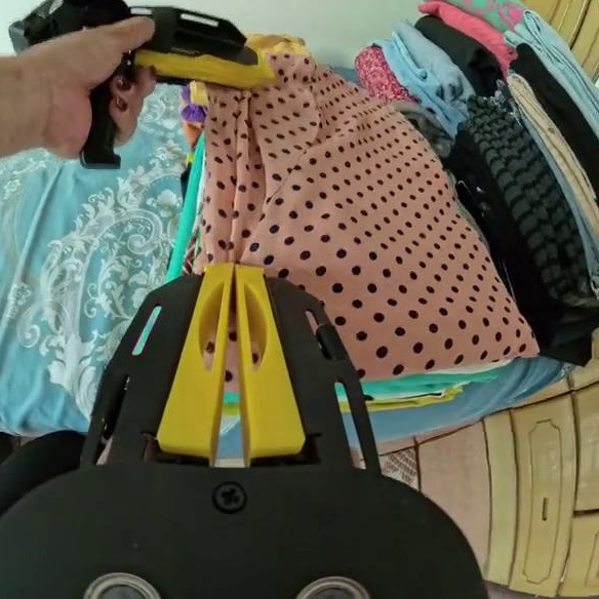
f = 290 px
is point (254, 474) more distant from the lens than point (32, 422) No
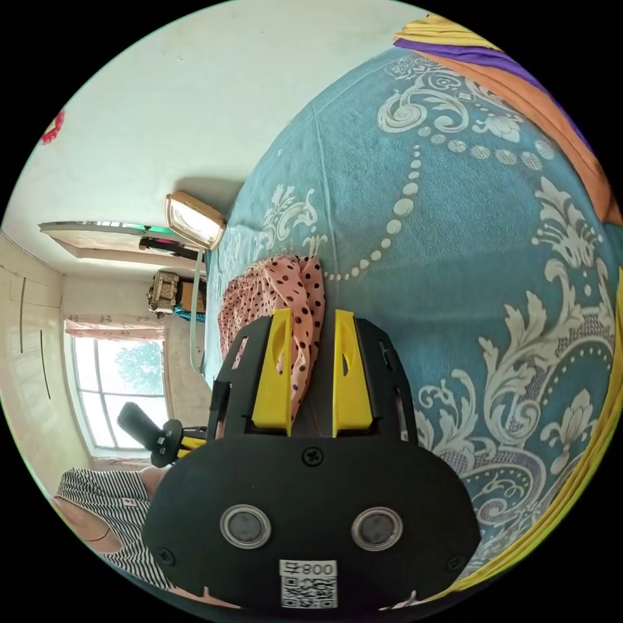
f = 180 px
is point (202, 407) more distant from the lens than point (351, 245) Yes
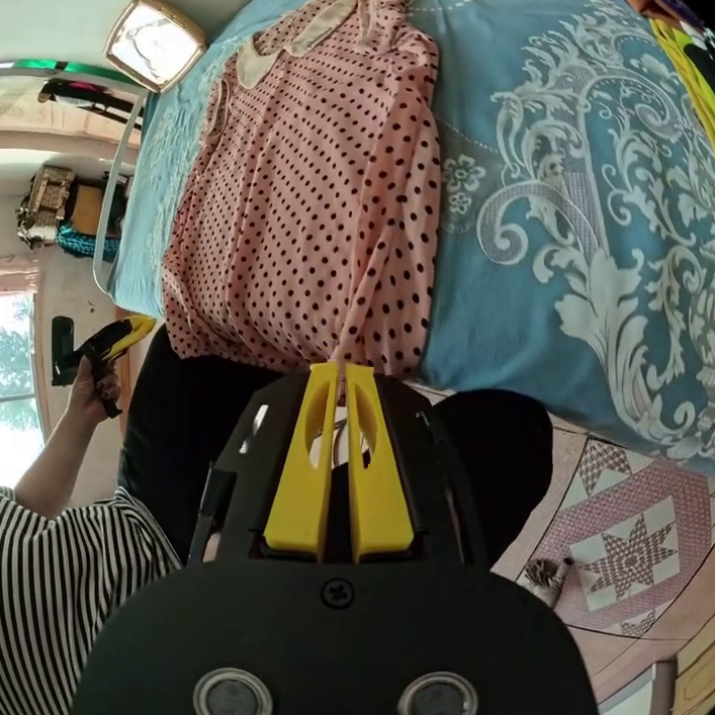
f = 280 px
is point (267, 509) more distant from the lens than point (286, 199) No
